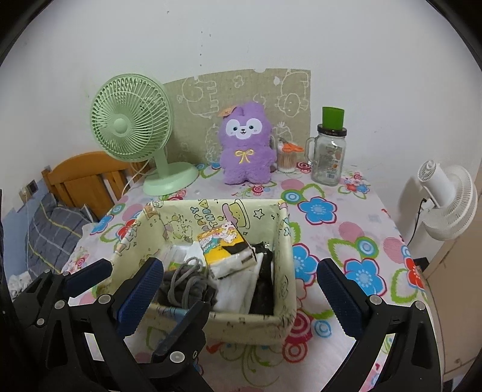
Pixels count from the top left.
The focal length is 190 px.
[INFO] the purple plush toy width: 4.8 in
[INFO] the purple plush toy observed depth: 16.9 in
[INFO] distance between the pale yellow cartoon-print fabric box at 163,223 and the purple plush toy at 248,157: 10.0 in
